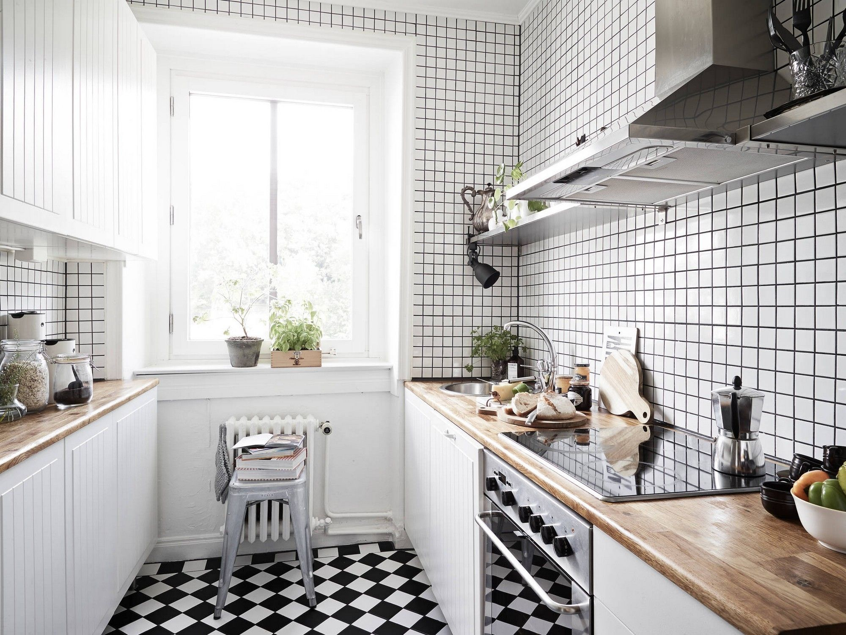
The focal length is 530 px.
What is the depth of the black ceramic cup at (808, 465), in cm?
101.2
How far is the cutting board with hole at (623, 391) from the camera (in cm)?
182.7
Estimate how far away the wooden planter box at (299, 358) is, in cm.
271.9
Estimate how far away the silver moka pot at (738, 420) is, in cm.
114.6
